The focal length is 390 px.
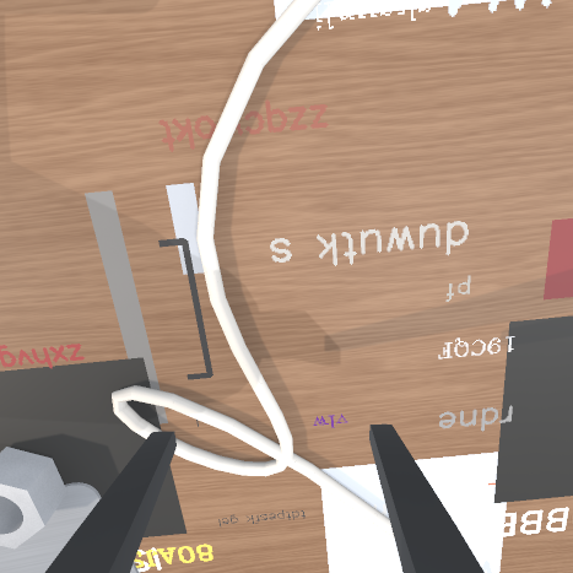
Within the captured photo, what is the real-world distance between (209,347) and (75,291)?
0.208 feet

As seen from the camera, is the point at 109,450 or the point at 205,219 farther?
the point at 109,450

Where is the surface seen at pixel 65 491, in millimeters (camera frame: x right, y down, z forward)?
(-115, 107, 207)

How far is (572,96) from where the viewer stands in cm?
14.9

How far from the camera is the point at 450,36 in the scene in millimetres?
144

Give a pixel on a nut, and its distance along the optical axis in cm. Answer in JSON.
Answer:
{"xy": [17, 484], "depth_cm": 18.4}

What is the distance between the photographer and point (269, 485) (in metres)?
0.210

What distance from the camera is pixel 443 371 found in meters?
0.187

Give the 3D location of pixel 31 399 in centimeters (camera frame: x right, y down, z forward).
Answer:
(-12.3, 5.5, 19.3)

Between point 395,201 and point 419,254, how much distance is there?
0.085 feet

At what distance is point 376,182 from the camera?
0.160 meters

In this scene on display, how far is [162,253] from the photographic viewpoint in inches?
6.71

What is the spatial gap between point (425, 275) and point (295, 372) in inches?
2.99

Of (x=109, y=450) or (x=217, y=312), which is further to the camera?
(x=109, y=450)

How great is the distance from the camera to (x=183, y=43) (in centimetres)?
14.6

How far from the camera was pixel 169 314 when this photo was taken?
179 mm

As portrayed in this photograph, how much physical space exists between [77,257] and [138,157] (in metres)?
0.051
